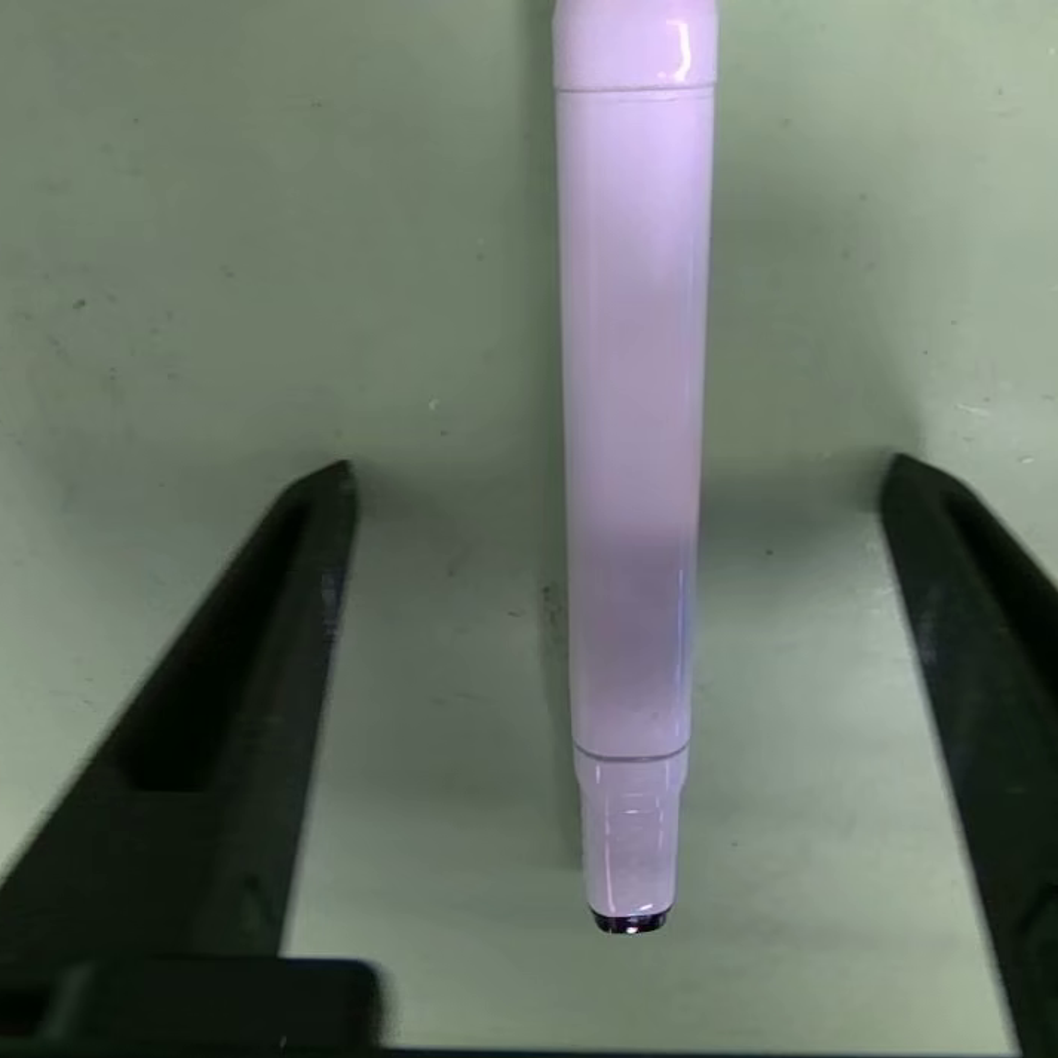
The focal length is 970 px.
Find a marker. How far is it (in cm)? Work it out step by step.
Location: (632, 447)
Edge pixels: (566, 466), (701, 466)
Apparent size = 701 - 566 = 135 px
Real size ≈ 1.5 cm
Distance = focal length * real size / apparent size = 970 * 1.5 / 135 = 10.8 cm
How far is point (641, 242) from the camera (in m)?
0.096
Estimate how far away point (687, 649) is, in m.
0.122
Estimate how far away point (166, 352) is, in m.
0.117
